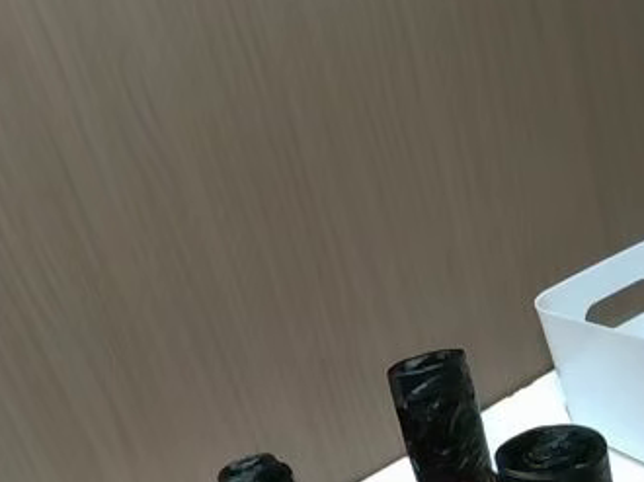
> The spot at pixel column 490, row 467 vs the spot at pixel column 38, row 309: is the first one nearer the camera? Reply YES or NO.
YES
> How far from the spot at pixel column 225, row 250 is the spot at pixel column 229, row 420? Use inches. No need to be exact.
5 inches
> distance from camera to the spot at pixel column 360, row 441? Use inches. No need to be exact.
25 inches
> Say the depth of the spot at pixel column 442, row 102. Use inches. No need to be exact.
25 inches
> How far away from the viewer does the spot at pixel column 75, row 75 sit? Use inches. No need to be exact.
20 inches
